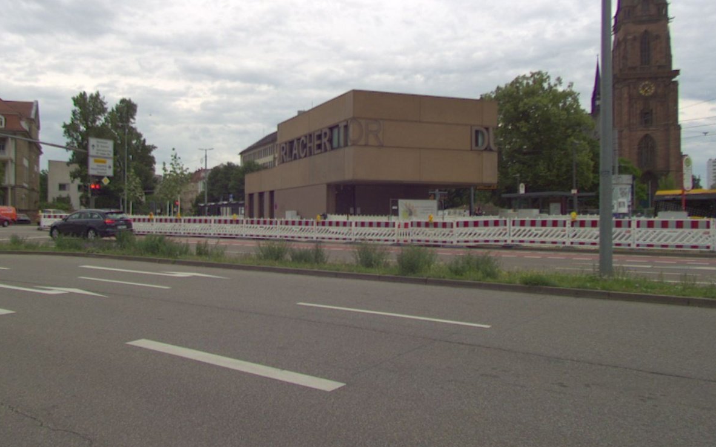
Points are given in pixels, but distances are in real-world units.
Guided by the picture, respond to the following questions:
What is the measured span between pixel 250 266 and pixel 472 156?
23305 millimetres

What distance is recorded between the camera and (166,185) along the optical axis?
48481mm

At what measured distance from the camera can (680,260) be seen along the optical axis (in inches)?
718

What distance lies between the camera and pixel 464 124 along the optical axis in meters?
34.7

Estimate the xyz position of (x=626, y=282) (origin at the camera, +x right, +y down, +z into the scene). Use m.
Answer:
(4.42, 0.94, 10.76)

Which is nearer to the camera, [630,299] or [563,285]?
[630,299]

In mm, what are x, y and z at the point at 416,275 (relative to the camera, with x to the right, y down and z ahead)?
(1077, 957, 11719)

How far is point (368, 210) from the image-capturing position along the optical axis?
3611 centimetres

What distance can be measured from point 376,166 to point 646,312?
24.3 metres

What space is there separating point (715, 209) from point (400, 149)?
70.6 ft

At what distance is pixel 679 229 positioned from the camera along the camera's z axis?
20521mm

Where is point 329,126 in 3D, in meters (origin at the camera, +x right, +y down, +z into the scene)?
(-1.65, -5.41, 34.55)

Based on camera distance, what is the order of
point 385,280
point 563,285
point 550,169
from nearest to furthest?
point 563,285 → point 385,280 → point 550,169

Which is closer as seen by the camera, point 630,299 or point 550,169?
point 630,299

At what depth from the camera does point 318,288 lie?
434 inches

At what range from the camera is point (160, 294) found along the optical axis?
10015 millimetres

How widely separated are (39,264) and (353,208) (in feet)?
72.2

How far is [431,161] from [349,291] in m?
24.0

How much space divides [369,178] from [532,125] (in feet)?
184

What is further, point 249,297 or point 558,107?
point 558,107

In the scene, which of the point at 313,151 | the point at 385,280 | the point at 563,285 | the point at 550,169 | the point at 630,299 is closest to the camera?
the point at 630,299

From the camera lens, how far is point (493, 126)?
35534 millimetres

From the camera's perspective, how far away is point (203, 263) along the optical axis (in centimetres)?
1457
